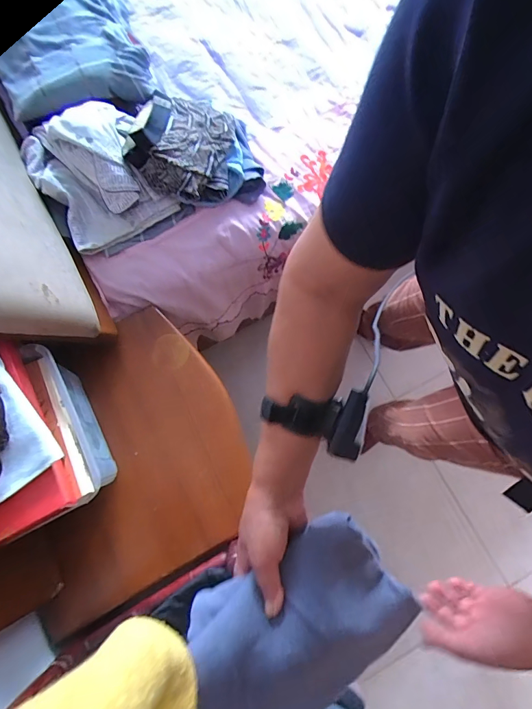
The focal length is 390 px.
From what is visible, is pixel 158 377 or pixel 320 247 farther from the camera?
pixel 158 377

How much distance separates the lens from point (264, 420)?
0.390m

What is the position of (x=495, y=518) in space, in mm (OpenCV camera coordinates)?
(655, 467, 1125)

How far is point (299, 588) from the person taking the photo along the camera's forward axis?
0.391 m

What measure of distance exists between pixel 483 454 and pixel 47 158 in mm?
921

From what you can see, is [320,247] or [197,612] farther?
[197,612]

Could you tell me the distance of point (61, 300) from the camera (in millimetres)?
603

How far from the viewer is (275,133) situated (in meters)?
0.815

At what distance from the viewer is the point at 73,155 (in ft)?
2.391

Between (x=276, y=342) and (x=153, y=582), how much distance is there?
509 mm

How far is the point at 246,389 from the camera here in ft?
3.941

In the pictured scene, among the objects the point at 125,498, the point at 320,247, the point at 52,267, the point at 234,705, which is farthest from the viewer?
the point at 125,498

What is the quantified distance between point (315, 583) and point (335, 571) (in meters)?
0.026

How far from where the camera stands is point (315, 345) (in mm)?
361

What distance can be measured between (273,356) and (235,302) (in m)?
0.532

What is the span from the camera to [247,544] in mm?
395

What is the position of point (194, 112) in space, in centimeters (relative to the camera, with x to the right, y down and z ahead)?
(-14.3, -48.4, 78.9)

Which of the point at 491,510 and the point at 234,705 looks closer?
the point at 234,705

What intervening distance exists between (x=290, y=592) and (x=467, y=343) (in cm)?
30.3

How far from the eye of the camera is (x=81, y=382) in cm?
72.0

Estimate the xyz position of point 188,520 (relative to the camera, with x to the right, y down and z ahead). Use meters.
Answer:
(-0.133, 0.283, 0.671)

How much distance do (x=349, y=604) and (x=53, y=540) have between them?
50.7cm

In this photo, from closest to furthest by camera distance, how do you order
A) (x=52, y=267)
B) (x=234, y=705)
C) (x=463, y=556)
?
(x=234, y=705), (x=52, y=267), (x=463, y=556)
